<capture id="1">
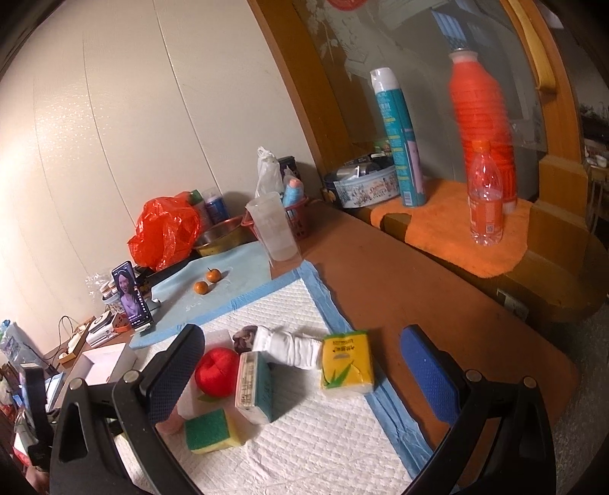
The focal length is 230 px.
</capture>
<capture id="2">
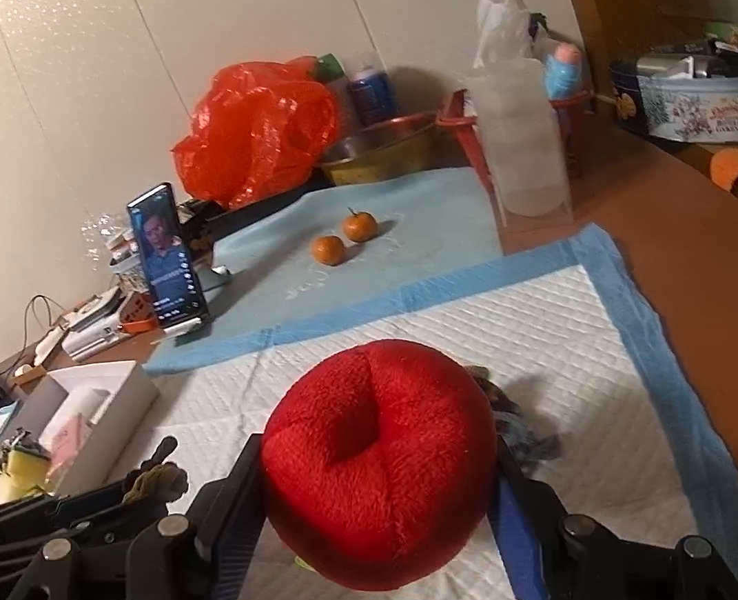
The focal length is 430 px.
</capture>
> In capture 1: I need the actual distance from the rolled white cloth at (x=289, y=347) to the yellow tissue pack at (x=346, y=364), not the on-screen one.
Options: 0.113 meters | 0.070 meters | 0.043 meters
0.070 meters
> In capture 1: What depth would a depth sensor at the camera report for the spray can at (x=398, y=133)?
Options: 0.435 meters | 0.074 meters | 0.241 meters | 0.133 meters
0.435 meters
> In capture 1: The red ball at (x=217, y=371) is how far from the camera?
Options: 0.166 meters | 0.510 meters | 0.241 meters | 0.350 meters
0.241 meters
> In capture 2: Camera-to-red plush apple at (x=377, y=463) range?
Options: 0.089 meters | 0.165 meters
0.089 meters
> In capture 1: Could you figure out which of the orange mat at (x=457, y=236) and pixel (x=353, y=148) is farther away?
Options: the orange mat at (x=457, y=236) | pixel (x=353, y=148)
pixel (x=353, y=148)
